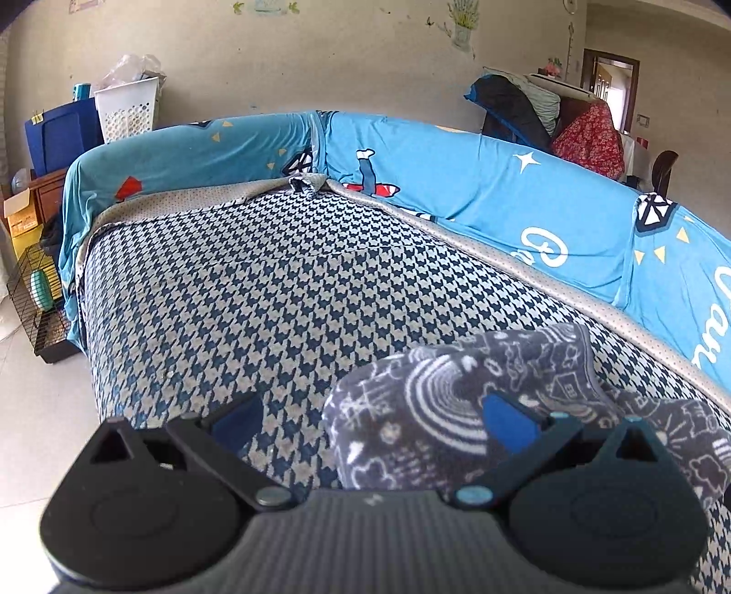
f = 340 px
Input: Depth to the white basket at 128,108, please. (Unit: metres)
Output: 0.69
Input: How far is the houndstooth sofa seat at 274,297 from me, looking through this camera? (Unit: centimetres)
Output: 37
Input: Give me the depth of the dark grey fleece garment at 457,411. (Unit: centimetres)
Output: 17
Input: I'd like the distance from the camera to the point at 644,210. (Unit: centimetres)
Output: 33
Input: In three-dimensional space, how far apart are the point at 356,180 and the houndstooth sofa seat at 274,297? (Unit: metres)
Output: 0.41
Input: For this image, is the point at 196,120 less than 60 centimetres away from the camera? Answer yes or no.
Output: No.
